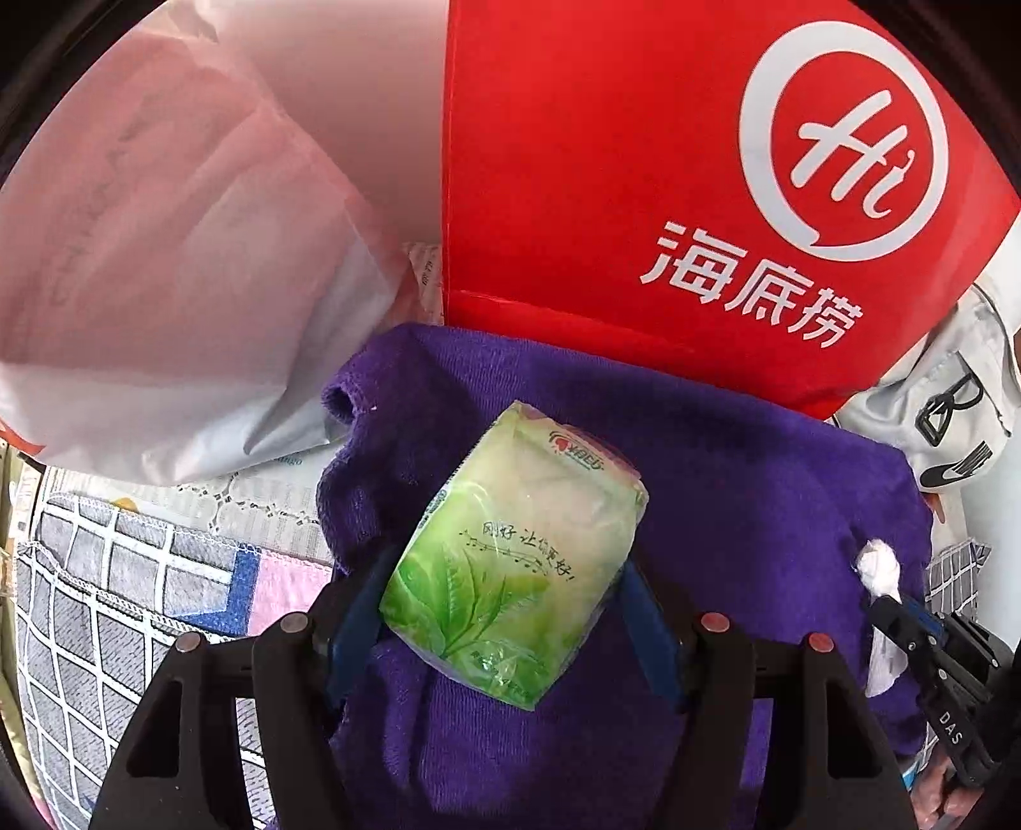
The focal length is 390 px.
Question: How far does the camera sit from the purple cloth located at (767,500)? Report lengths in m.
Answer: 0.169 metres

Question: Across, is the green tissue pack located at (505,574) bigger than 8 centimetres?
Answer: No

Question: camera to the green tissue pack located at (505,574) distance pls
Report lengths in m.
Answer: 0.098 metres

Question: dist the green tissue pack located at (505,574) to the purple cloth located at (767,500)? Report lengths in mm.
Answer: 153 millimetres

